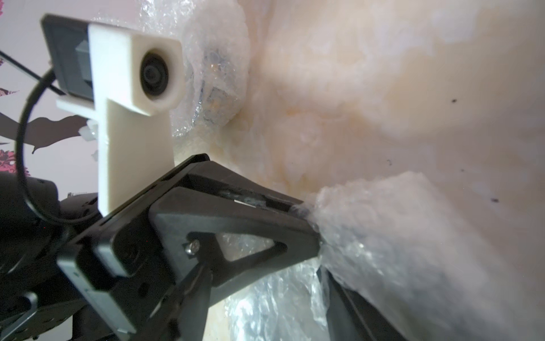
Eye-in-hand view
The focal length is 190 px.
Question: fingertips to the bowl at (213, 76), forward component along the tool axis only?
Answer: Roughly 4.7 inches

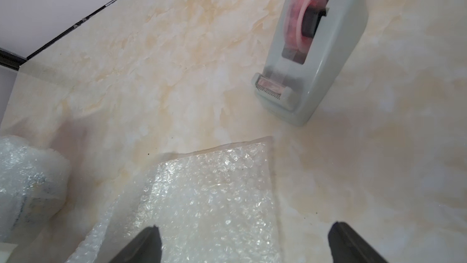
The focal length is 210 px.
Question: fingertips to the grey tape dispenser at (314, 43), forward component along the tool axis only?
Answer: Roughly 4.5 inches

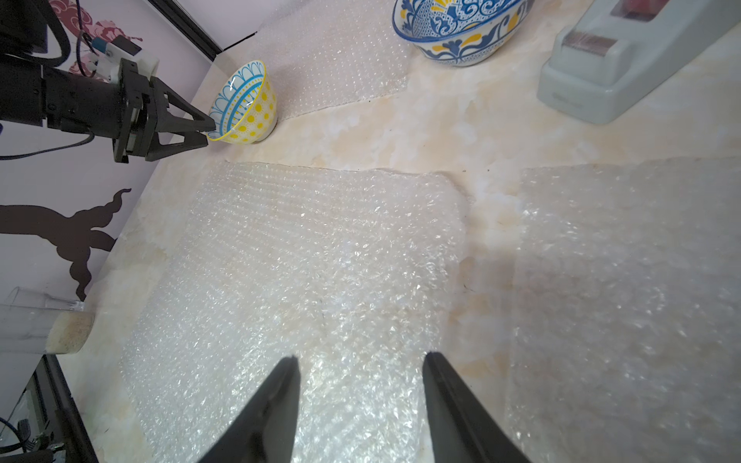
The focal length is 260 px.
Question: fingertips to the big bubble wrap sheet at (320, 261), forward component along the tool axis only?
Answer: Roughly 5.7 inches

